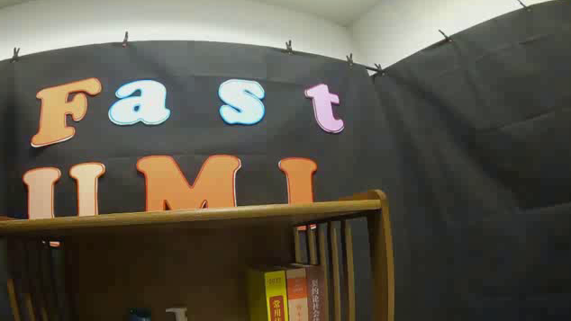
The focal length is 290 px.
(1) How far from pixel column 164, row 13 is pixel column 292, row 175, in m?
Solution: Approximately 1.481m.
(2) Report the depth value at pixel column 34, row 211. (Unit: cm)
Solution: 74.4cm.
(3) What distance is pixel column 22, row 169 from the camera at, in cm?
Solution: 77.7cm from the camera.
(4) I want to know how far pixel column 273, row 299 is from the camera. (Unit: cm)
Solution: Around 47.9cm.
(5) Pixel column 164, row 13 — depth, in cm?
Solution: The camera is 159.0cm from pixel column 164, row 13.
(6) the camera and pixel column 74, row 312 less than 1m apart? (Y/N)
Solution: Y.
